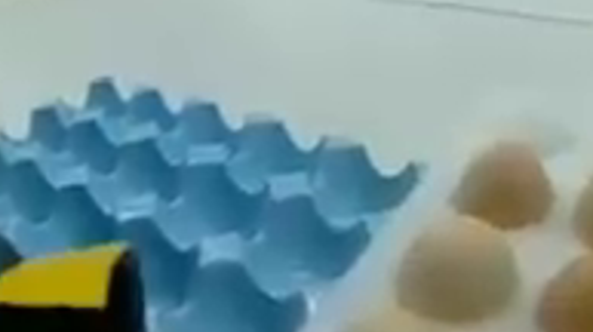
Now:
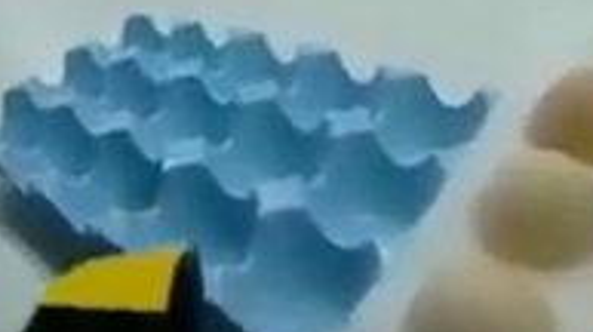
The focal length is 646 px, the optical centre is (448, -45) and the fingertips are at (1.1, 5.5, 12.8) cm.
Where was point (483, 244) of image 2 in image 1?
[401, 299]
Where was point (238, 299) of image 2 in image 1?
out of view
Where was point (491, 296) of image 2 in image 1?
out of view
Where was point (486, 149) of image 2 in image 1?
[412, 214]
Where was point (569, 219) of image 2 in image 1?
[483, 279]
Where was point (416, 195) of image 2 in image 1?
[344, 253]
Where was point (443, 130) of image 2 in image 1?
[375, 197]
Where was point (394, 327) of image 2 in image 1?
out of view
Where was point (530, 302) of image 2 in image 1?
out of view
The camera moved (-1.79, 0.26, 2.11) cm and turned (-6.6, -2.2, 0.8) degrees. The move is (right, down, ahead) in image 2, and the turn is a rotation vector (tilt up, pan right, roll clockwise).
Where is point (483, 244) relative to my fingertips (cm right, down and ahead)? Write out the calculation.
Match in image 1: (401, 299)
Lens distortion: too large to triangulate
Estimated depth: about 19.3 cm
Right of the camera: about 1.2 cm
Down from the camera: about 9.3 cm
From the fingertips = (right, down, depth) - fingertips = (1.2, 9.3, 19.3) - (1.1, 5.5, 12.8) = (0.1, 3.8, 6.5) cm
Is that point where the fingertips would close? no
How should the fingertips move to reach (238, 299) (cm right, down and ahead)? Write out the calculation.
Match in image 1: out of view, so can't triangulate
Estimated depth: about 17.9 cm
Right of the camera: about -6.8 cm
Down from the camera: about 11.1 cm
From the fingertips = (right, down, depth) - fingertips = (-6.8, 11.1, 17.9) - (1.1, 5.5, 12.8) = (-7.9, 5.6, 5.1) cm
Is that point where the fingertips would close? no
